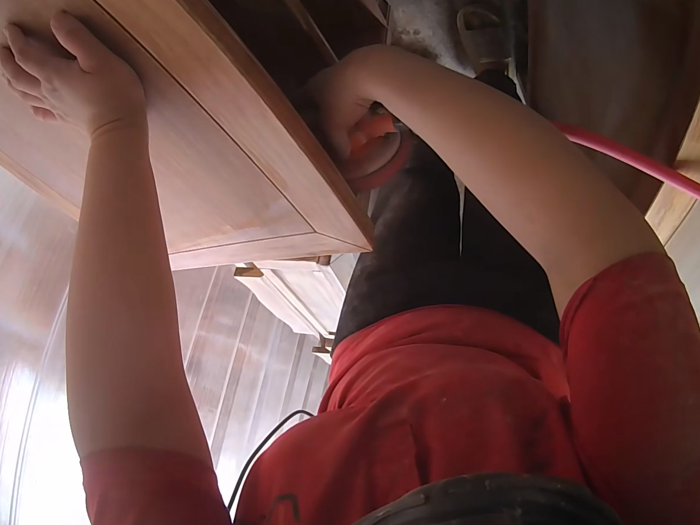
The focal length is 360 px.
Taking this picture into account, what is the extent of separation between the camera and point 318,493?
0.565ft

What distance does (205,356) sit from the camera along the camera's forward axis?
97.7 centimetres

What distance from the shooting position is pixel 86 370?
16.1 centimetres

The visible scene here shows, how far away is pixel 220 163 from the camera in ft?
0.963

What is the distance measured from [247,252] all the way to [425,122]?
0.922 ft

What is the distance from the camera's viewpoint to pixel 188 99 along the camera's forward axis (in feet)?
0.753

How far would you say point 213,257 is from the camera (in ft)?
1.534

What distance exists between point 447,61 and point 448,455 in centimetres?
88.2

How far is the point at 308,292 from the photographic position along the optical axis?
33.62 inches

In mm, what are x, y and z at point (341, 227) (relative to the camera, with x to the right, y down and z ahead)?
(-8, -34, 357)

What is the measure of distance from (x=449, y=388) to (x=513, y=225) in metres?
0.113

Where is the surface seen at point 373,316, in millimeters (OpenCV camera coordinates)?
(34, 76, 507)

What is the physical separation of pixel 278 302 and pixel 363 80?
2.385 ft

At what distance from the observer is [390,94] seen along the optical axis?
236 mm

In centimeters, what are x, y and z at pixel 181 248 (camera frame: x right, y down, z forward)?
(-22.6, -2.2, 45.2)

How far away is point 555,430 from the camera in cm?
16.3
